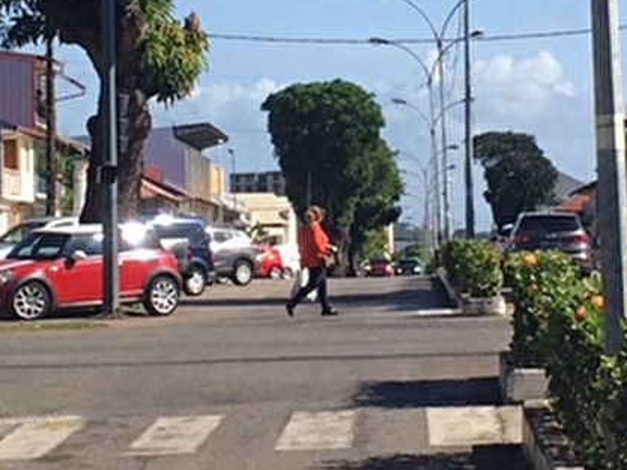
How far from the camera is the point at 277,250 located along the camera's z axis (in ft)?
218

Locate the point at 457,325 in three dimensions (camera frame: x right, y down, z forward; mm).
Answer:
(1935, 1206, 25515)

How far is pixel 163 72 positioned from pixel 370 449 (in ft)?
77.4

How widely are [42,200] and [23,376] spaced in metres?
57.0

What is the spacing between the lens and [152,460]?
13467 mm

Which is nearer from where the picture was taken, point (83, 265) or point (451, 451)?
point (451, 451)

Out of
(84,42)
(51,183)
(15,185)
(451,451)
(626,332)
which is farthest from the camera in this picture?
(15,185)

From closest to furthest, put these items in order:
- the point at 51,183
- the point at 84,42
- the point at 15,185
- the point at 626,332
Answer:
1. the point at 626,332
2. the point at 84,42
3. the point at 51,183
4. the point at 15,185

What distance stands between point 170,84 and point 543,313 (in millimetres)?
24062

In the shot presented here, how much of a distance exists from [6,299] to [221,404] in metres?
13.7

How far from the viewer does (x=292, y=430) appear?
1472cm

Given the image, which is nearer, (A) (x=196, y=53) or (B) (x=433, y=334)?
(B) (x=433, y=334)

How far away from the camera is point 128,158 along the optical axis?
122 feet

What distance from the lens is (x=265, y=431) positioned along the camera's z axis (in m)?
14.7

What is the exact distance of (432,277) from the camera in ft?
151

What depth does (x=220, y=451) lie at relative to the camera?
45.2 feet

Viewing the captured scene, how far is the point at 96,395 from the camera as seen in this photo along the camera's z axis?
58.4ft

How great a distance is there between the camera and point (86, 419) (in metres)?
16.1

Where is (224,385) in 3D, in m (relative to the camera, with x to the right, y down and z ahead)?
(-0.84, 1.43, 18.23)

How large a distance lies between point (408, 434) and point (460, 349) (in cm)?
711

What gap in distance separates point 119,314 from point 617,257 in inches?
825

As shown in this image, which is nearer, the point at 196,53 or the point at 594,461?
the point at 594,461

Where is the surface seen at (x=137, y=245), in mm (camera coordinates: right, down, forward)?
(-2961, 173, 32113)
